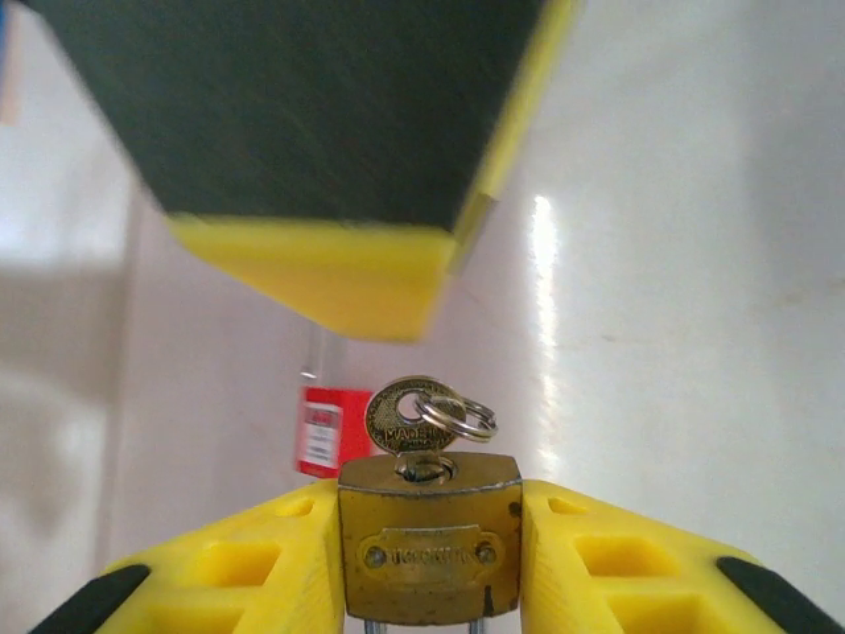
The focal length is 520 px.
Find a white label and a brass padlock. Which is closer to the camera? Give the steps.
White label: pixel (321, 416), depth ≈ 26.4 cm
Brass padlock: pixel (429, 547), depth ≈ 7.9 cm
Comparison: 7.9 < 26.4
Closer: brass padlock
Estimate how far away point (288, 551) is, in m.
0.069
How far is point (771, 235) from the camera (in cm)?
15.9
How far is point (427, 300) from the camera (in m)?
0.064
